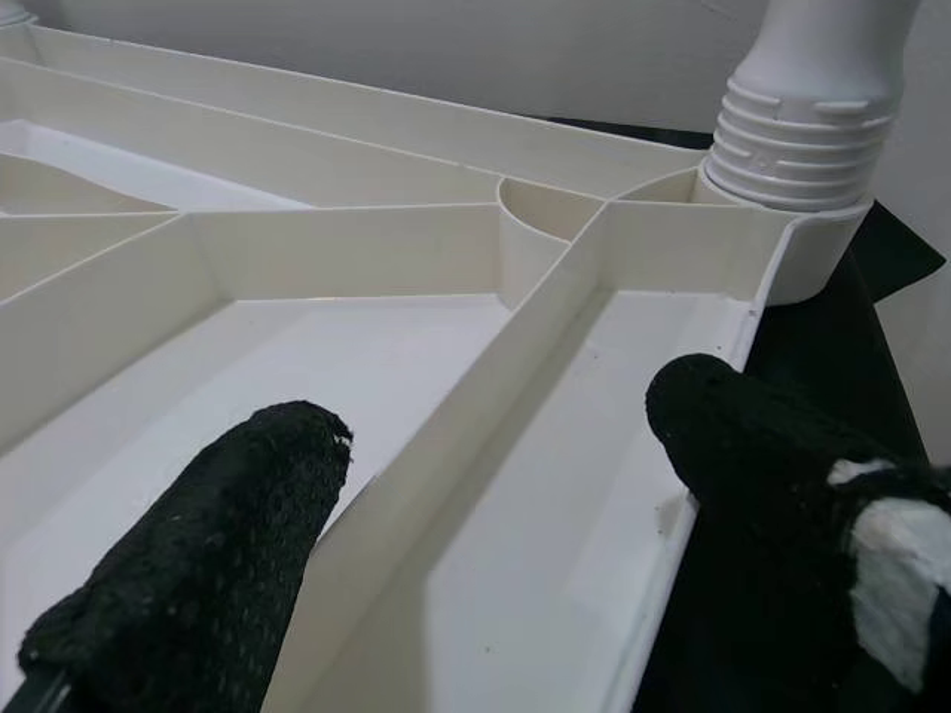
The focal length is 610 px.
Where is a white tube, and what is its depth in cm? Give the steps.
Position in the image: (813, 95)
Endpoints: (736, 72), (893, 117)
Size in pixels = √((893 - 736)² + (117 - 72)²) = 163 px
Physical size ≈ 4.8 cm
Depth = focal length × physical size / size in pixels = 610 × 4.8 / 163 = 18.0 cm
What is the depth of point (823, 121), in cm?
17.8
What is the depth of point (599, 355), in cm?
18.1
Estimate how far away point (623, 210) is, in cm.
19.6
